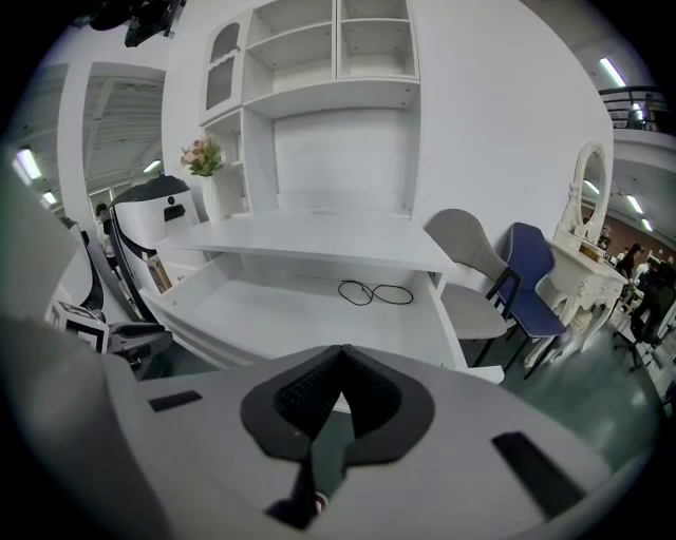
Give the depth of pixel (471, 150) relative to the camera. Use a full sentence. The range from the camera to pixel (471, 150) is 21.3 inches.
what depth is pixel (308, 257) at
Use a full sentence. Pixel (308, 257) appears at a camera distance of 11.8 inches.
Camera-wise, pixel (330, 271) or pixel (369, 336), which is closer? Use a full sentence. Of pixel (330, 271) and pixel (369, 336), the shallower in depth is pixel (369, 336).
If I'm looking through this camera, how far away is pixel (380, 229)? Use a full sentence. The range from the camera to pixel (380, 229) is 17.3 inches.
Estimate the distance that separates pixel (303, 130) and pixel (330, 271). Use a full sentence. The actual distance between pixel (303, 130) and pixel (330, 271) is close to 30.3 inches.
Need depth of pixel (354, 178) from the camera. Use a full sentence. Looking through the camera, pixel (354, 178) is about 29.1 inches away.
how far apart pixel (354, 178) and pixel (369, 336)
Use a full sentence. Pixel (369, 336) lies at a distance from pixel (354, 178) of about 29.2 inches.
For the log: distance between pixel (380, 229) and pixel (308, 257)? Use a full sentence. The distance of pixel (380, 229) from pixel (308, 257) is about 9.4 inches.
